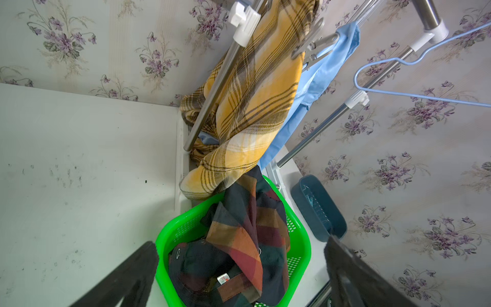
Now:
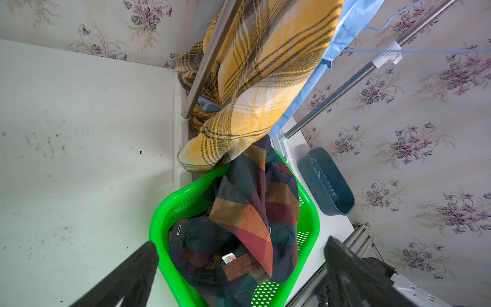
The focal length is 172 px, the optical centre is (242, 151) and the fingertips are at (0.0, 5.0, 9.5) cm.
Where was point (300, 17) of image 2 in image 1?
[273, 85]
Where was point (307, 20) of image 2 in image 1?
[277, 88]
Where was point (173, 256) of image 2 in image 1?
[172, 278]
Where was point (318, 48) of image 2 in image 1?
[283, 110]
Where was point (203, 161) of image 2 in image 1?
[202, 189]
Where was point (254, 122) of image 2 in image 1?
[243, 158]
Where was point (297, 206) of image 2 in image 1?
[285, 229]
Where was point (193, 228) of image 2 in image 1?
[191, 251]
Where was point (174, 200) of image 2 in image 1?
[174, 225]
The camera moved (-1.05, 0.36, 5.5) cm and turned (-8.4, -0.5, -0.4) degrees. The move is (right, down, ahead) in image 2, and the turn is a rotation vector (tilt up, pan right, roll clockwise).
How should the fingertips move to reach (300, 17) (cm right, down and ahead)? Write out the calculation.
In image 1: (273, 85)
Lens distortion: small
Without the rotation = (273, 85) rotated by (8.4, 0.5, 0.4) degrees = (277, 54)
Parallax in y = 54 - 17 = 37 px
Pixels from centre = 54 - 151 = -97 px
Depth = (focal length × move down - pixels from centre × move ahead) / parallax = (172 × 0.36 - (-97) × 5.5) / 37 = (61.92 - (-533.5)) / 37 = 595.42 / 37 = 16.1 cm
Right of the camera ≈ 5.4 cm
Down from the camera ≈ -11.7 cm
Offset = (right, down, depth) - fingertips = (5.4, -11.7, 16.1) - (0.0, 5.0, 9.5) = (5.4, -16.7, 6.6) cm
Is that point where the fingertips would close? no
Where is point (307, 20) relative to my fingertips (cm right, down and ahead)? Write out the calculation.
In image 1: (277, 88)
Lens distortion: small
Without the rotation = (277, 88) rotated by (8.4, 0.5, 0.4) degrees = (282, 58)
Parallax in y = 58 - 20 = 38 px
Pixels from centre = 58 - 151 = -93 px
Depth = (focal length × move down - pixels from centre × move ahead) / parallax = (172 × 0.36 - (-93) × 5.5) / 38 = (61.92 - (-511.5)) / 38 = 573.42 / 38 = 15.1 cm
Right of the camera ≈ 5.7 cm
Down from the camera ≈ -10.8 cm
Offset = (right, down, depth) - fingertips = (5.7, -10.8, 15.1) - (0.0, 5.0, 9.5) = (5.7, -15.8, 5.6) cm
Is that point where the fingertips would close? no
